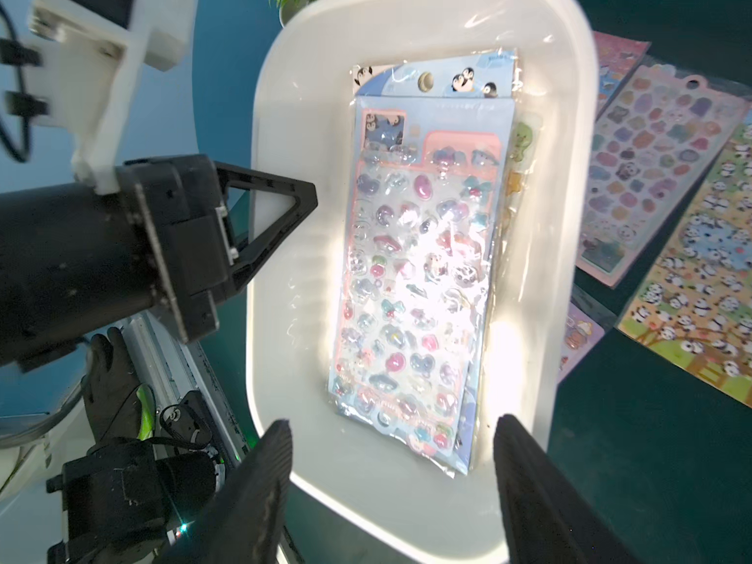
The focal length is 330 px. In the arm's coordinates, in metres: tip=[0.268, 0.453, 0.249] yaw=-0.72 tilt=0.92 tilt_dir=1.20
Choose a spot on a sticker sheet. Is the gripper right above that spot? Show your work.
Sticker sheet: at (740, 289)
Spot straight below the gripper: (465, 424)
Gap right in the picture: about 0.190 m
Gap up in the picture: about 0.085 m
Picture right, in the arm's axes = (cos(yaw), sin(yaw)) = (cos(-0.72), sin(-0.72)) = (0.752, -0.659)
Picture up, in the arm's axes = (-sin(yaw), cos(yaw)) = (0.659, 0.752)
Move = gap right * picture right + gap up * picture up = 0.190 * (0.752, -0.659) + 0.085 * (0.659, 0.752) = (0.199, -0.061) m
Goal = tip + move = (0.268, 0.453) + (0.199, -0.061) = (0.467, 0.392) m
Distance to move = sqrt(0.199^2 + (-0.061)^2) = 0.208 m
Lined up (within 0.02 m)? 0.208 >= 0.02, so no
